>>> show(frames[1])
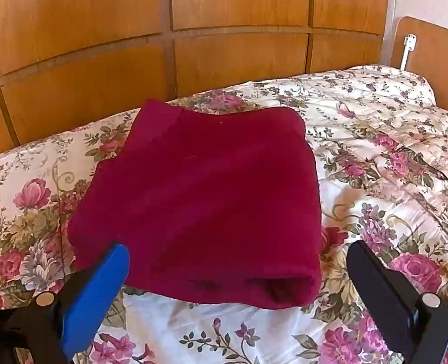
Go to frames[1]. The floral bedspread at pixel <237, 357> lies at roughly 168 mm from the camera.
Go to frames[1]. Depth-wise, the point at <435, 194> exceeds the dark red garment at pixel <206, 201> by 95 mm.
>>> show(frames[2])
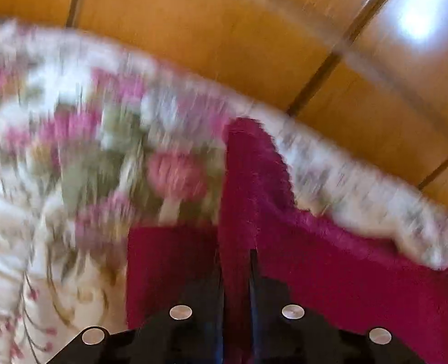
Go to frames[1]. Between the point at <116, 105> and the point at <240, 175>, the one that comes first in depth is the point at <240, 175>.
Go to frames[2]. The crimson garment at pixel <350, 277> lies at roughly 218 mm from the camera.
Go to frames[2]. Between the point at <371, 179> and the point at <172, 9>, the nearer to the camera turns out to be the point at <172, 9>.
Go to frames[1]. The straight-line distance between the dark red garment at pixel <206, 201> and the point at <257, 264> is 64 mm.
